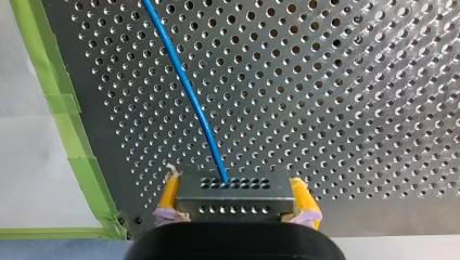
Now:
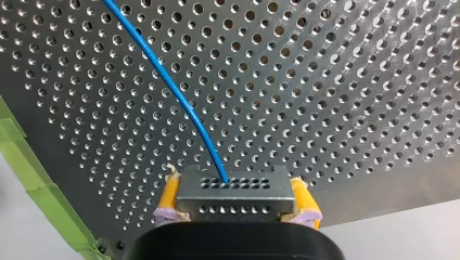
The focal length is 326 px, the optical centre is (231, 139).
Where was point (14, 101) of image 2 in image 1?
[79, 80]
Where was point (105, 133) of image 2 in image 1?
[150, 122]
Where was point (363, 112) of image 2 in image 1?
[374, 145]
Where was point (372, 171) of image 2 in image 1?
[371, 197]
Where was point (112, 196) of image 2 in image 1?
[142, 176]
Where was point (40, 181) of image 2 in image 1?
[82, 152]
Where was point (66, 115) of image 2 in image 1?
[120, 100]
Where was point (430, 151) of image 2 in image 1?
[424, 189]
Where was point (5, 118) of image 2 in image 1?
[67, 94]
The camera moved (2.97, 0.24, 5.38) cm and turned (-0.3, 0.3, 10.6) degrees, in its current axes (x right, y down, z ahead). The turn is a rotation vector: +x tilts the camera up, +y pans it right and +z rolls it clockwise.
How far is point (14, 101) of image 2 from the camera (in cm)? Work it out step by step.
Match in image 1: (79, 80)
Lens distortion: small
With the camera's turn undone = (79, 80) rotated by (0.3, -0.3, -10.6) degrees = (68, 107)
Parallax in x = 68 - 14 = 54 px
Pixels from centre = 68 - 231 = -163 px
Depth = (focal length · move right - pixels from centre · move ahead) / parallax = (326 · 2.97 - (-163) · 5.38) / 54 = (968.22 - (-876.94)) / 54 = 1845.16 / 54 = 34.2 cm
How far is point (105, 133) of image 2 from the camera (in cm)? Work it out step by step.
Match in image 1: (150, 122)
Lens distortion: small
With the camera's turn undone = (150, 122) rotated by (0.3, -0.3, -10.6) degrees = (146, 136)
Parallax in x = 146 - 105 = 41 px
Pixels from centre = 146 - 231 = -85 px
Depth = (focal length · move right - pixels from centre · move ahead) / parallax = (326 · 2.97 - (-85) · 5.38) / 41 = (968.22 - (-457.3)) / 41 = 1425.52 / 41 = 34.8 cm
